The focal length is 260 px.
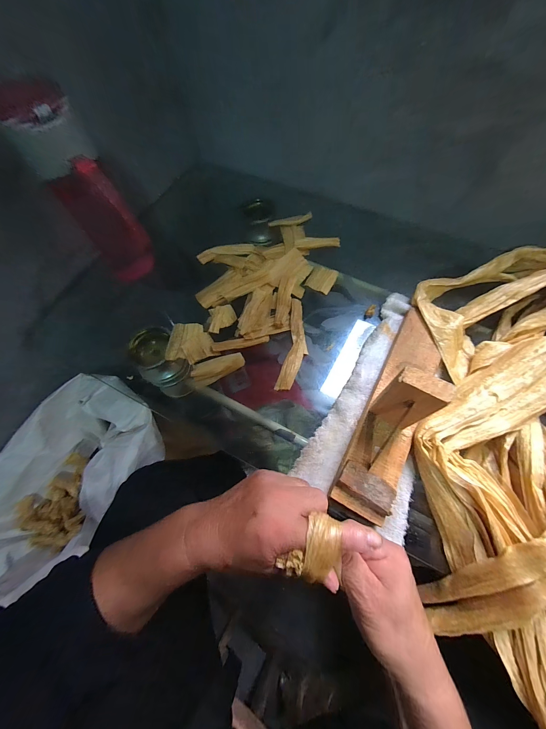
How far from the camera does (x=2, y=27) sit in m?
0.278

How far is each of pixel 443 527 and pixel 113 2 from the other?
767mm

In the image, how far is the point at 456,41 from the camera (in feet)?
0.973

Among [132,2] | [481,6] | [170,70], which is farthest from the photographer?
[170,70]

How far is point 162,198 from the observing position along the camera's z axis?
520mm

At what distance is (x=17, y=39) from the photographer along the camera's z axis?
0.291m

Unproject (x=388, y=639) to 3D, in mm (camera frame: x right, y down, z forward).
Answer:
(85, 201, 190)

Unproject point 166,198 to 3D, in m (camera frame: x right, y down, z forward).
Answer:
(-0.217, -0.336, 0.526)

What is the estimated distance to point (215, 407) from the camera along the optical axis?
0.615 metres

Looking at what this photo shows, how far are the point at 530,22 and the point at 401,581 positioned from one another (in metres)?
0.560

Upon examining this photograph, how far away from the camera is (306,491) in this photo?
0.232 m

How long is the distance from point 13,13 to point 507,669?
0.802 m

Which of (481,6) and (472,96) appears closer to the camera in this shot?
(481,6)

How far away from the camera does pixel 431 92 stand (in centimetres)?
33.3

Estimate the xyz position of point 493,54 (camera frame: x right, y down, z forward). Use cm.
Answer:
(25.2, -35.4, 29.7)

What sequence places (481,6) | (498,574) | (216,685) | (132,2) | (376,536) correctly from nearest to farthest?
(376,536) → (498,574) → (481,6) → (216,685) → (132,2)

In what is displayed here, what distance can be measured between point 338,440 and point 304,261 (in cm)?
29.1

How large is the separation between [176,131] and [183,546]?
0.655m

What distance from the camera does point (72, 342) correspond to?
49.2cm

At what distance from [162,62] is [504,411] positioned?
704 millimetres

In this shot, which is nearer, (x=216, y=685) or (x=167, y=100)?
(x=216, y=685)

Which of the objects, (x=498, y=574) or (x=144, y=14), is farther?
(x=144, y=14)

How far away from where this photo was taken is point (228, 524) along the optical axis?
212 millimetres
